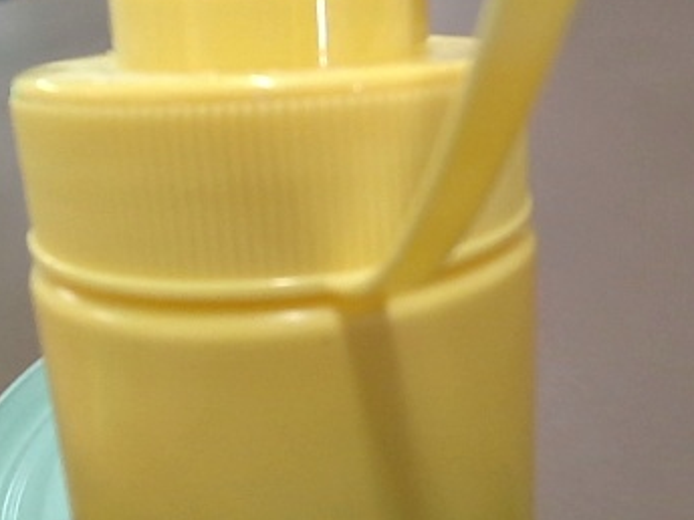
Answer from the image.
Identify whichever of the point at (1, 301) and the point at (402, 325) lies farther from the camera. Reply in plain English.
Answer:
The point at (1, 301), I'd say.
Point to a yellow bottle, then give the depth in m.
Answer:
(283, 379), 0.077 meters
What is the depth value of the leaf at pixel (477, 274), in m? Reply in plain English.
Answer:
The camera can't see the leaf from here.
